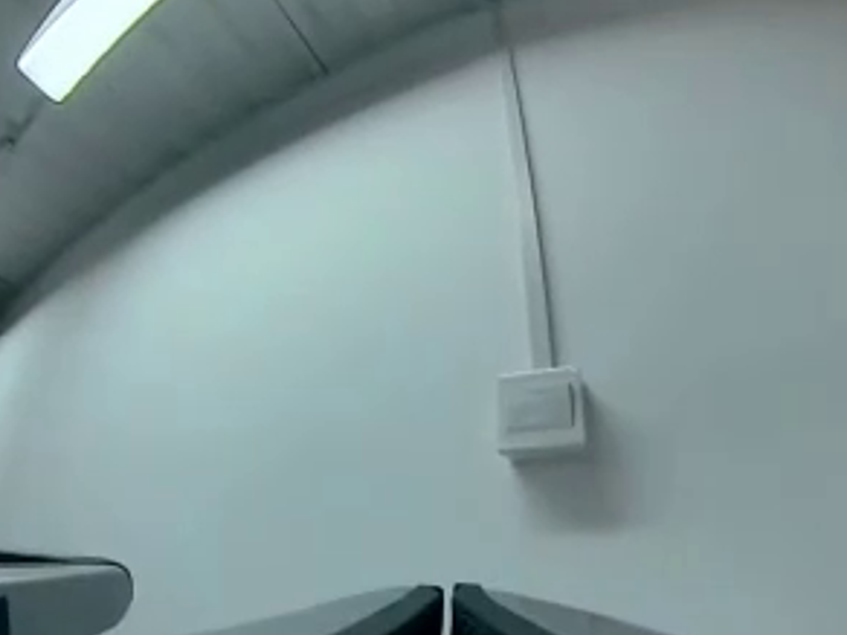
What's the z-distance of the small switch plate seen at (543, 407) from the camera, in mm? 427 millimeters
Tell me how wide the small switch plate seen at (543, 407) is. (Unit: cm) 8.3 centimeters
